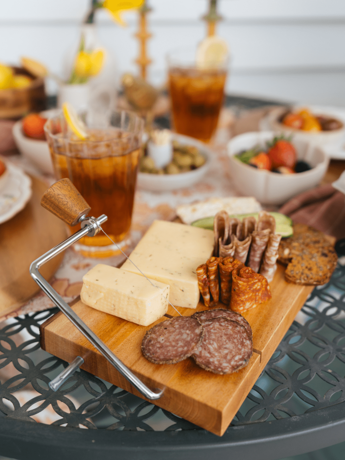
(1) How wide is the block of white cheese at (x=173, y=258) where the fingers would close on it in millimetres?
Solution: 82 mm.
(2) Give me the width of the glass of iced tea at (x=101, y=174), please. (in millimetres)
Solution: 82 mm.
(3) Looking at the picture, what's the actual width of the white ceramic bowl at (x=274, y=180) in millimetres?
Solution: 111 mm.
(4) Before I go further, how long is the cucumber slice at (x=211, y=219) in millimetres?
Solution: 104 mm.
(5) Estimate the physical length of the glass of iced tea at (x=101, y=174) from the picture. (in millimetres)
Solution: 133 mm.
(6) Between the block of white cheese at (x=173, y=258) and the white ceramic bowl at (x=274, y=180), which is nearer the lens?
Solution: The block of white cheese.
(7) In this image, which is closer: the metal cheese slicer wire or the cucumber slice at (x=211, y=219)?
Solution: The metal cheese slicer wire.
